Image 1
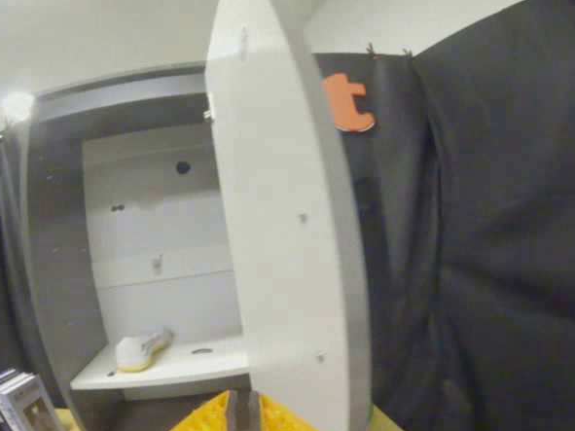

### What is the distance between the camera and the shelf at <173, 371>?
Approximately 44.5 cm

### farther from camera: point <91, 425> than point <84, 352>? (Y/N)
N

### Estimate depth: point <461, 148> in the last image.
Approximately 91.9 cm

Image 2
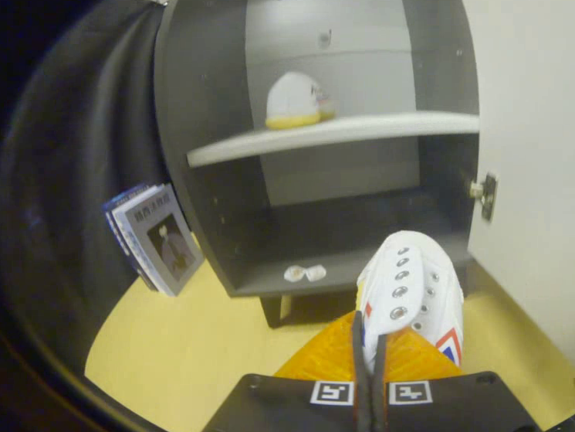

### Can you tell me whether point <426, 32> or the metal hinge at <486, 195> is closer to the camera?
The metal hinge at <486, 195>

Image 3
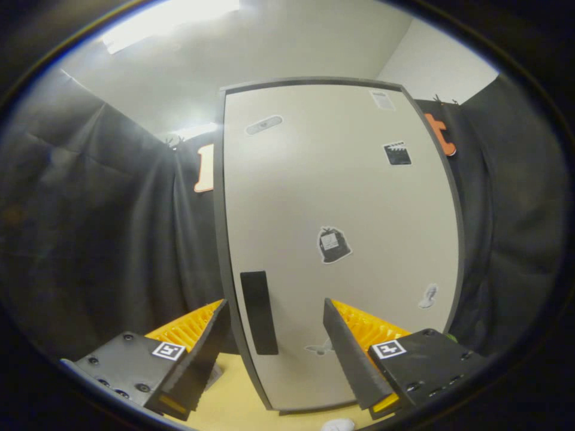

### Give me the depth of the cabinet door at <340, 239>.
Approximately 21.2 cm

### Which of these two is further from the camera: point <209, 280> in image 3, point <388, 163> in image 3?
Point <209, 280> in image 3

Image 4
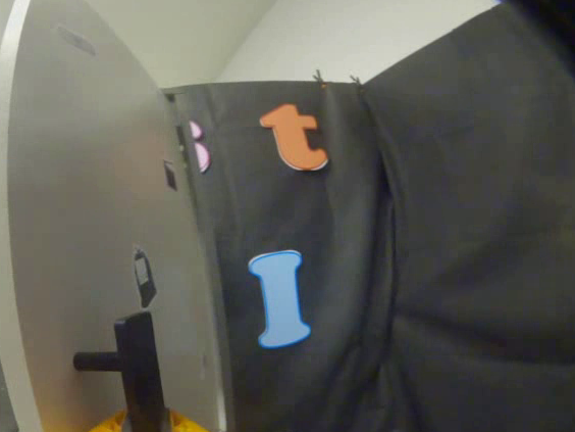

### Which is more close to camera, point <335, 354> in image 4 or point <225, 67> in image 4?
Point <335, 354> in image 4

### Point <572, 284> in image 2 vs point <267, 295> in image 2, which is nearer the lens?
Point <572, 284> in image 2

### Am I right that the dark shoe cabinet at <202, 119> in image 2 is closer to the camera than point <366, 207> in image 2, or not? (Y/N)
Y

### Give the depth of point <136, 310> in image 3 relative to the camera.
Approximately 46.6 cm

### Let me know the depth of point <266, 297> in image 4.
Approximately 87.8 cm

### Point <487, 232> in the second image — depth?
Approximately 22.6 cm

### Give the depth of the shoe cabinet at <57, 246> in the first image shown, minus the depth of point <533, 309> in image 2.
33.9 cm

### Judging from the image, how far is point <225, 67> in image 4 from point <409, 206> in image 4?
Approximately 169.9 cm

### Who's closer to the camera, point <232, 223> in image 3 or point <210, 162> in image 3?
Point <232, 223> in image 3

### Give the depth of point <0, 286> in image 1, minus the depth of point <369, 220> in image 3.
59.0 cm

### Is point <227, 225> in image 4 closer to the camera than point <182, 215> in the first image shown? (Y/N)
N

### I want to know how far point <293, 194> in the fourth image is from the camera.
Approximately 97.7 cm

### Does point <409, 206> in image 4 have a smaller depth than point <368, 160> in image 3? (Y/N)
N

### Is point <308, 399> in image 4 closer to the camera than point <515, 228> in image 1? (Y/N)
N

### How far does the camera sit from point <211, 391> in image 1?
Approximately 68.9 cm

